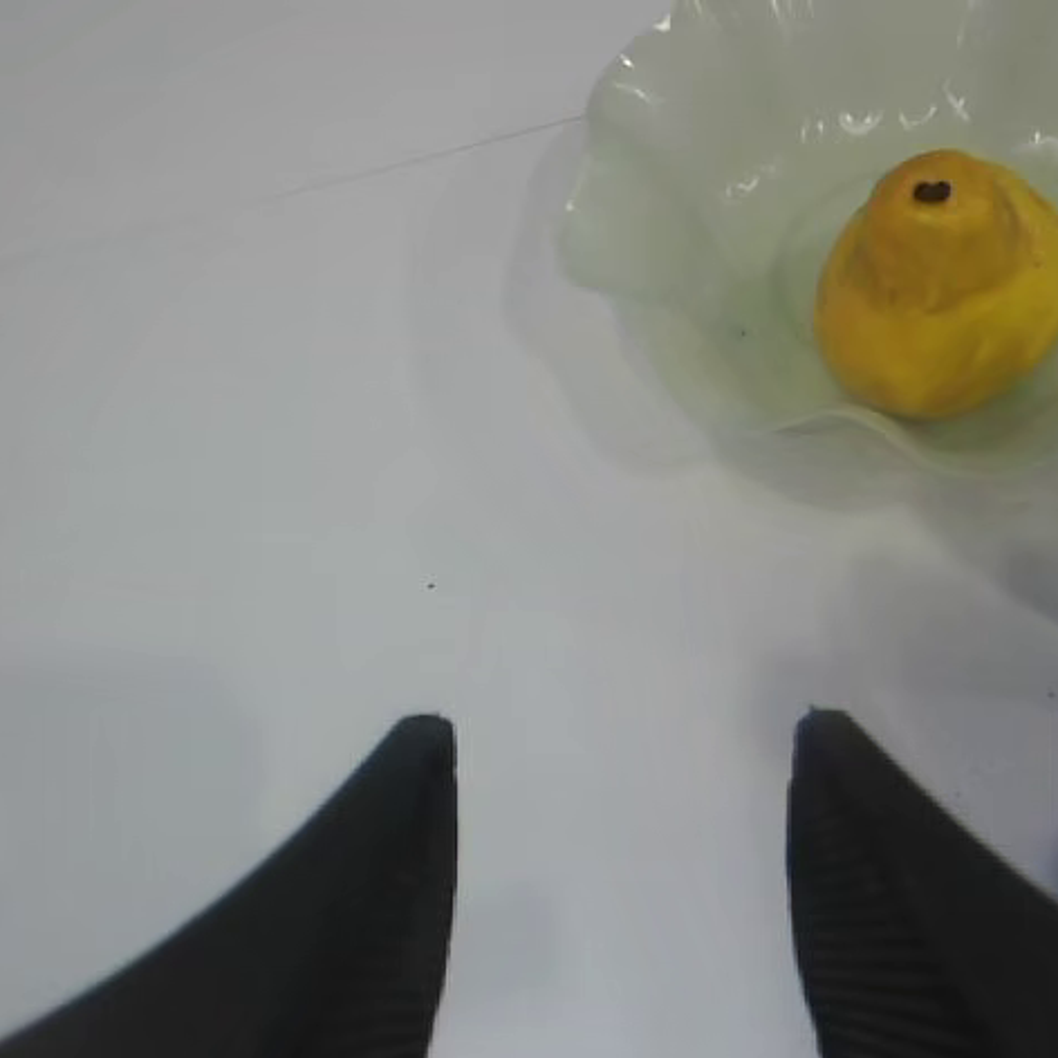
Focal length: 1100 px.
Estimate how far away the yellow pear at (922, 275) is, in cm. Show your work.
Actual size ≈ 6.7 cm
Endpoints: (850, 224), (1039, 360)
Size in the image = √((1039 − 850)² + (360 − 224)²) = 233 px
Depth = focal length × actual size ÷ size in the image = 1100 × 6.7 ÷ 233 = 31.6 cm
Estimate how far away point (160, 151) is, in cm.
47.6
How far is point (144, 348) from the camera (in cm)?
41.8
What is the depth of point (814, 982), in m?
0.108
